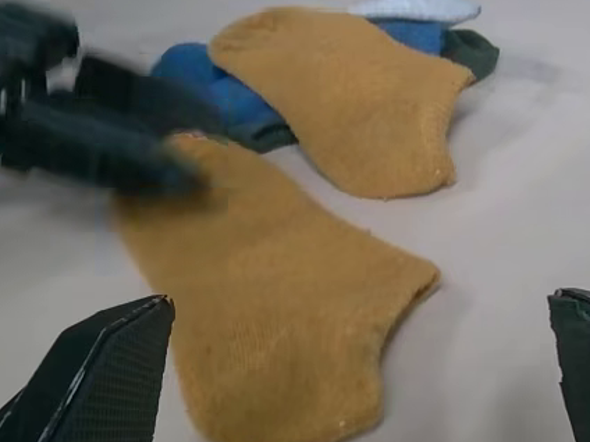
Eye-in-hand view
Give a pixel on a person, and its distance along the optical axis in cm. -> I'd need a view that shows the person, and this one doesn't.
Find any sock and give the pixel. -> <277, 325>
